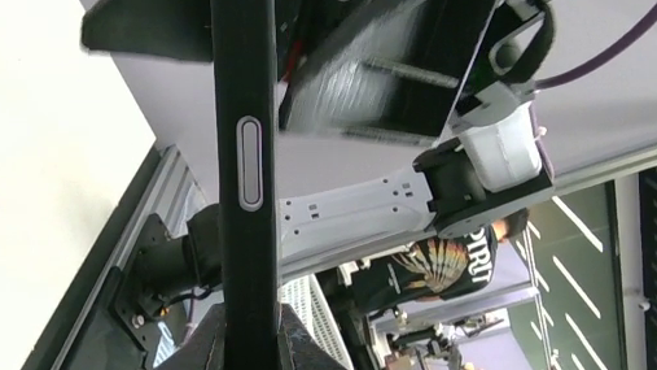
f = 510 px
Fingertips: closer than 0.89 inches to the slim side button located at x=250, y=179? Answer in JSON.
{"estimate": false}
